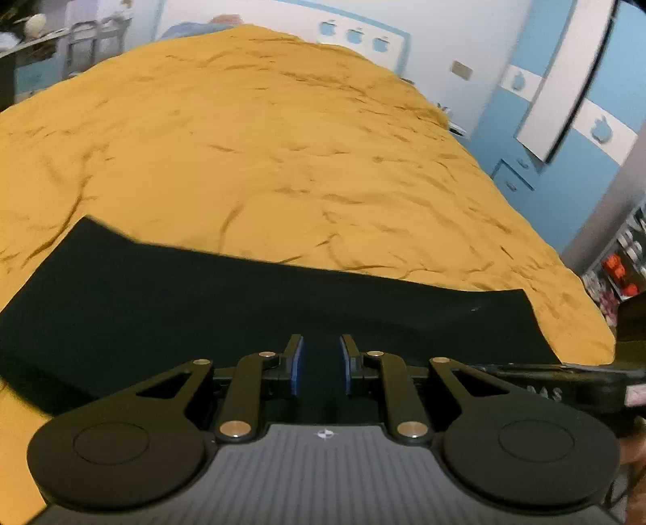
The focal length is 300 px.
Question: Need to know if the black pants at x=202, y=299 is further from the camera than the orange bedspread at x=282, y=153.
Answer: no

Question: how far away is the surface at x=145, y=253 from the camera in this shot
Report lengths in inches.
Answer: Depth: 10.5 inches.

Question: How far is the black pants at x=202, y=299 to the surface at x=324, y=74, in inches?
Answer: Straight line: 45.6 inches.

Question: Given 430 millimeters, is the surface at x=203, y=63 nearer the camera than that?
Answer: no

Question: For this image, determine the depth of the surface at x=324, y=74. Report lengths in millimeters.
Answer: Maybe 1057 millimeters.

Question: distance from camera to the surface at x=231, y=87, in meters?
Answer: Roughly 0.777 meters from the viewpoint.

